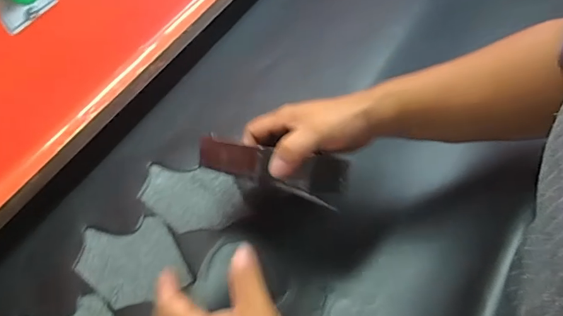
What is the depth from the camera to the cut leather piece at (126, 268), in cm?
47.3
